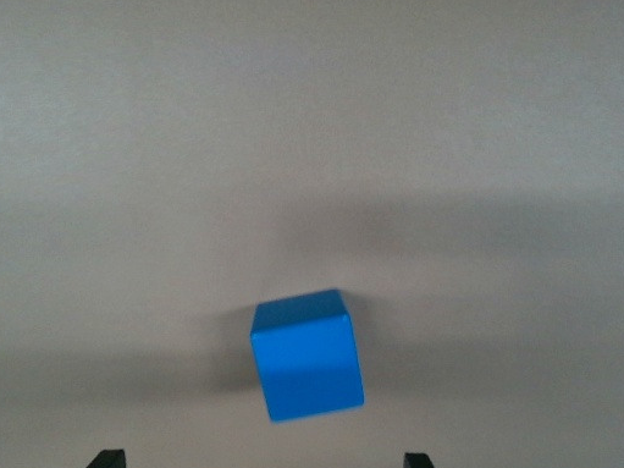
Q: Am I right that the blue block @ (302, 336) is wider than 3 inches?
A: no
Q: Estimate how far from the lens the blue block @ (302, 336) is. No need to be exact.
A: 23 centimeters
